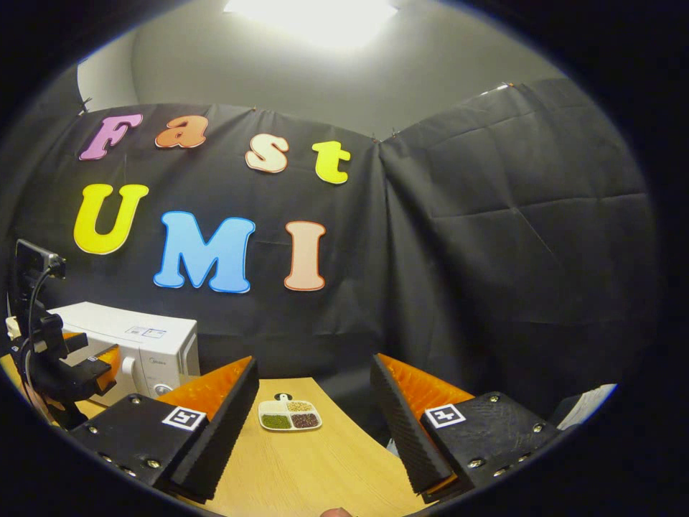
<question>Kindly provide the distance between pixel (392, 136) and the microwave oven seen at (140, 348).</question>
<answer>Just about 1.408 meters.</answer>
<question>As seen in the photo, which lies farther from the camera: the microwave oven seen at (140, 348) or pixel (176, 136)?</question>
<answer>That's pixel (176, 136).</answer>
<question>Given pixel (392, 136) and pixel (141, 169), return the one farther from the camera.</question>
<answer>Pixel (392, 136) is farther.</answer>
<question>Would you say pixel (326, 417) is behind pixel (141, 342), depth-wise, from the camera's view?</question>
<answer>Yep.</answer>
